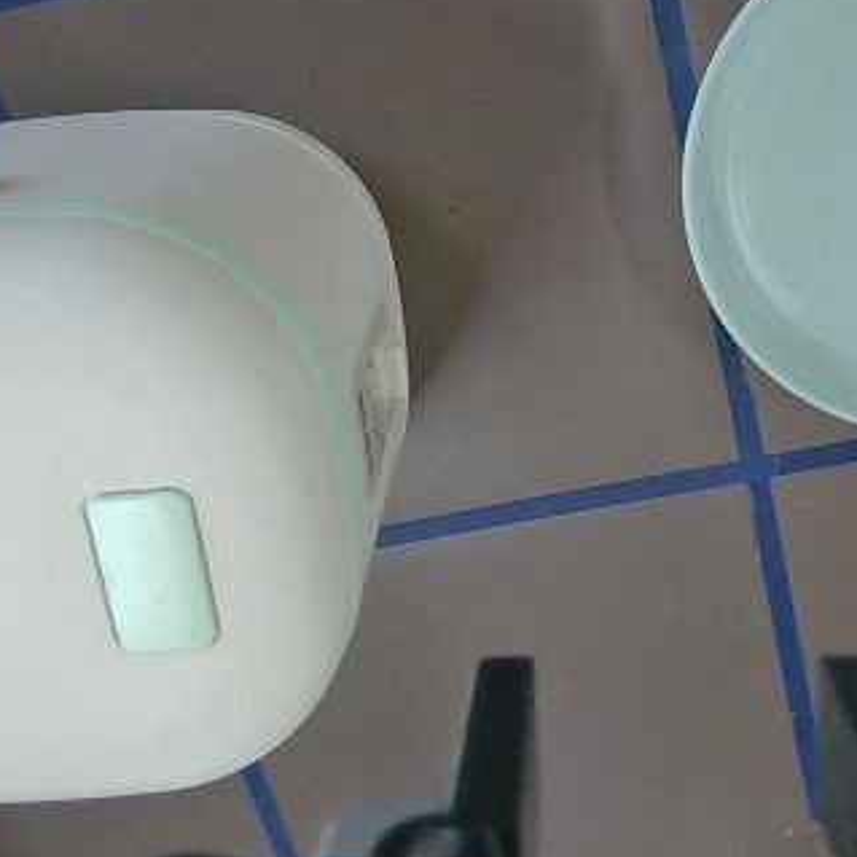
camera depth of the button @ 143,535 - 29 cm
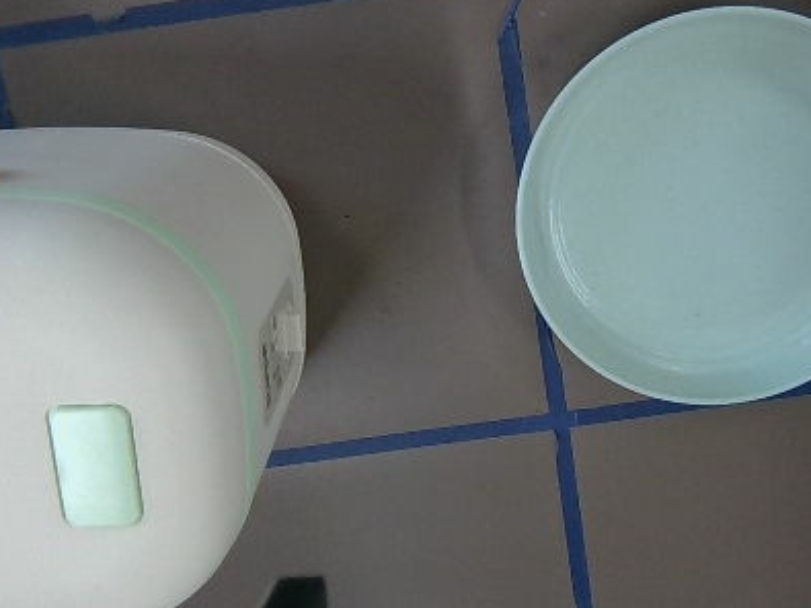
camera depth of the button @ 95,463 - 31 cm
